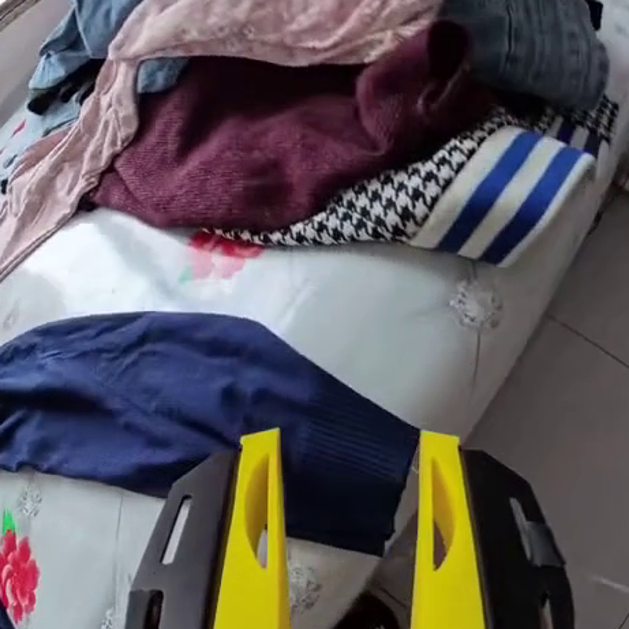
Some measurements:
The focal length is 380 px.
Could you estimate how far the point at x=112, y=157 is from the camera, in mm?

409 mm

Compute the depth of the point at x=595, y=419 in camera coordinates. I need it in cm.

84.5 cm

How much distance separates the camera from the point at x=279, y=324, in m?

0.253 m

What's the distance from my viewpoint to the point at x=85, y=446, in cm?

25.0 cm

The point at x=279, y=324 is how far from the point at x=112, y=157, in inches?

12.8 in

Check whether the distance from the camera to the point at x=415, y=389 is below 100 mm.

no

